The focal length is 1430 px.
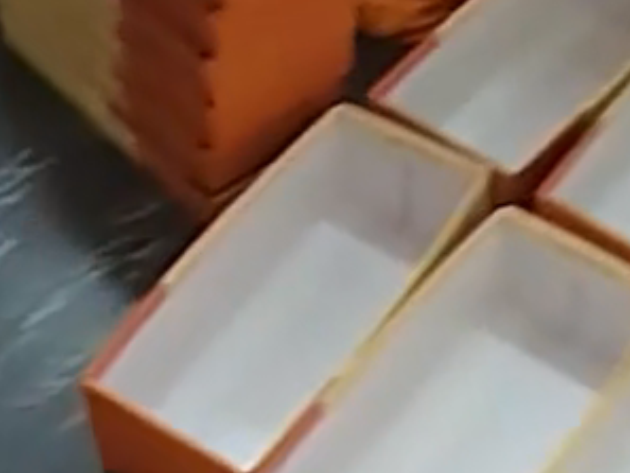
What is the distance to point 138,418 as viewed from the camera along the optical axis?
83.4 cm

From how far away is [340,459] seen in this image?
89.5 centimetres

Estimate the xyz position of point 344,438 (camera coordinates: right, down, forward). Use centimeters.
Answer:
(1.8, 12.5, 89.8)

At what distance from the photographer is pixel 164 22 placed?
3.006 ft

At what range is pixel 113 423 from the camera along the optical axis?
83.9cm

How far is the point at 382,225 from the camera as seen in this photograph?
1.03 m

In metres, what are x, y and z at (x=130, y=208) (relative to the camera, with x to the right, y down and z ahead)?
(-0.137, -0.021, 1.065)

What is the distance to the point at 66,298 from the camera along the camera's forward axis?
1013 millimetres

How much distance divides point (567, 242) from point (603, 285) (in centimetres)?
3.5

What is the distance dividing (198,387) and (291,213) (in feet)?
0.47

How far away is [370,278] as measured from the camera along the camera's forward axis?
1.05 meters

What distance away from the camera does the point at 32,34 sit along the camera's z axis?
1.10 meters

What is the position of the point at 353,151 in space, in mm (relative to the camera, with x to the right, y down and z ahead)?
(26, -59, 995)

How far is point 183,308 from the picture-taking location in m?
0.90
